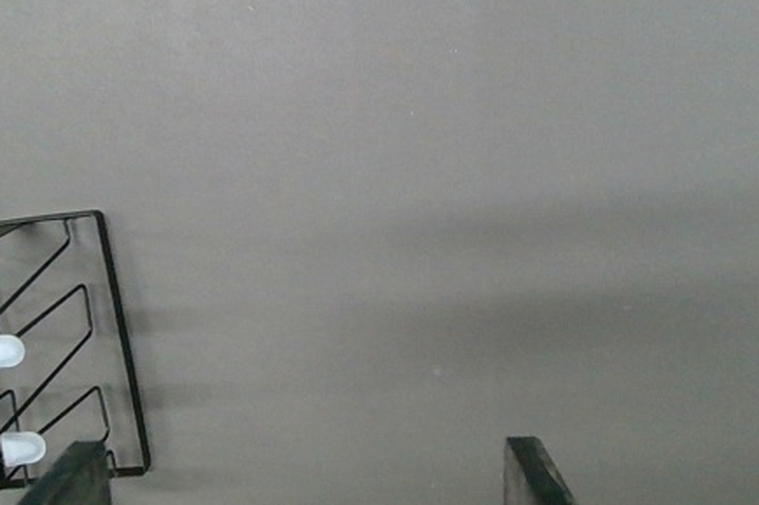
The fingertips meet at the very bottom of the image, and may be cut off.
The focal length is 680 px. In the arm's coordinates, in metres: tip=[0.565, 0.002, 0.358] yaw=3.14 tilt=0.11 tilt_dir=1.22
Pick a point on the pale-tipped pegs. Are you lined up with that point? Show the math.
Pale-tipped pegs: at (0, 355)
Going straight down, the gripper lands at: (356, 217)
Error right in the picture: about -0.204 m
Error up in the picture: about -0.052 m
Picture right, in the arm's axes = (cos(yaw), sin(yaw)) = (cos(3.14), sin(3.14)) = (-1.000, 0.002)
Picture up, in the arm's axes = (-sin(yaw), cos(yaw)) = (-0.002, -1.000)
Move = error right * picture right + error up * picture up = -0.204 * (-1.000, 0.002) + (-0.052) * (-0.002, -1.000) = (0.204, 0.052) m
New position = tip + move = (0.565, 0.002) + (0.204, 0.052) = (0.769, 0.054) m
Length of the move = sqrt(0.204^2 + 0.052^2) = 0.211 m
Lined up (within 0.02 m)? 0.211 >= 0.02, so no
